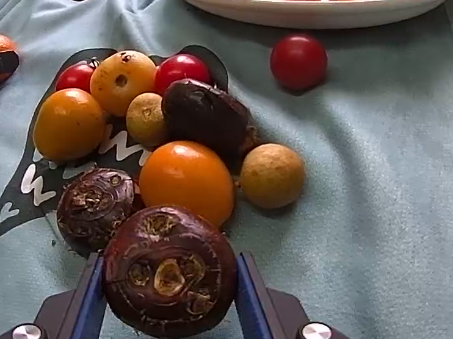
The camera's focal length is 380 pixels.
How wide must the gripper open to fit around the dark brown wrinkled fruit at x=170, y=266 in cm? Roughly is fine. Use a full sentence. The real width of the dark brown wrinkled fruit at x=170, y=266 is roughly 4 centimetres.
How far back from the lens is the orange at x=186, y=175 in cm? Roughly is fine. Use a full sentence. The camera is separated from the orange at x=186, y=175 by 14 centimetres.
Which one is less deep in the scene, the dark brown wrinkled fruit at x=170, y=266 or the red fruit at x=298, y=60? Use a full sentence. Looking at the dark brown wrinkled fruit at x=170, y=266 and the red fruit at x=298, y=60, what sits nearer the lens is the dark brown wrinkled fruit.
